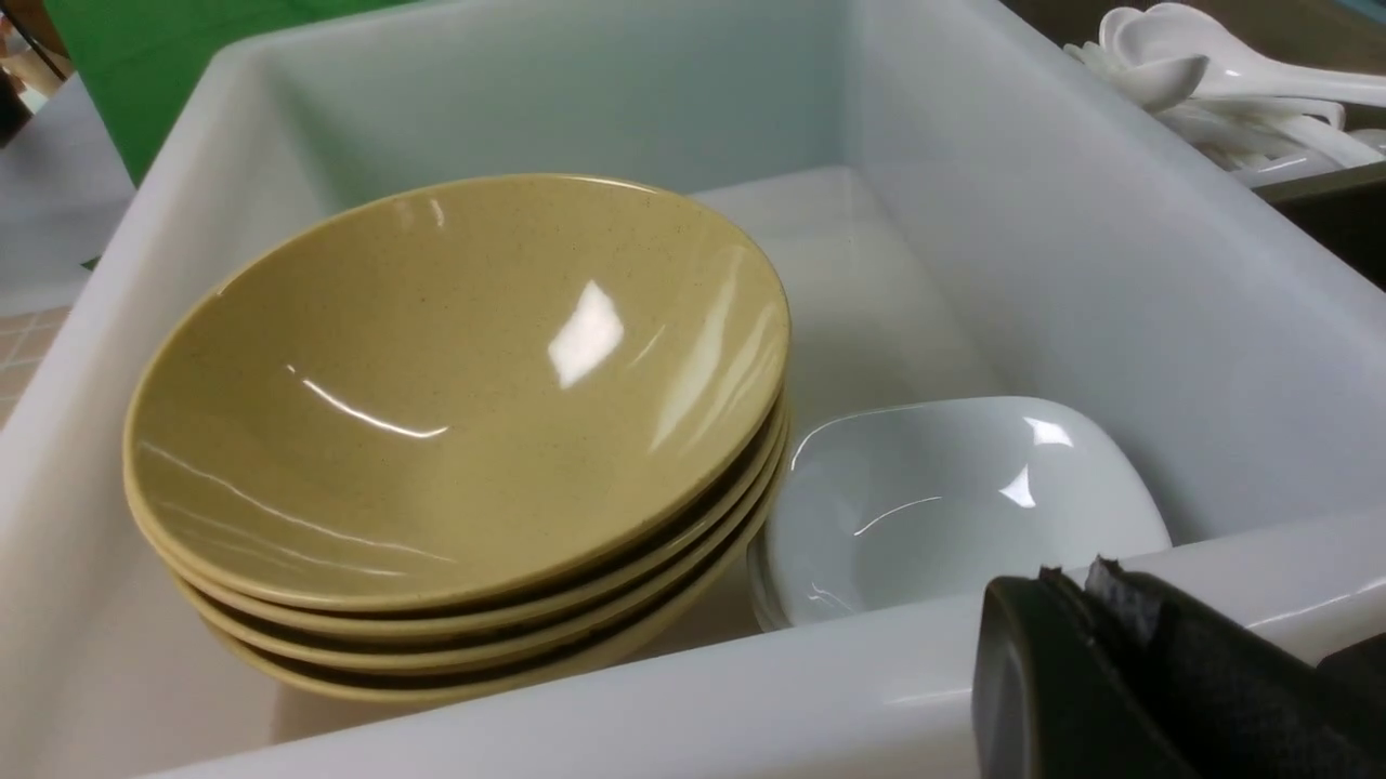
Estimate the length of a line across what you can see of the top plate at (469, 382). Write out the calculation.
Physical span ~ 21.0 cm
Edge pixels: (127, 419), (784, 366)
Span in pixels = sqrt((784 - 127)**2 + (419 - 366)**2) = 659 px
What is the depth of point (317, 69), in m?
0.56
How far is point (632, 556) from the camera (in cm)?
27.7
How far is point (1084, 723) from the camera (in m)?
0.09
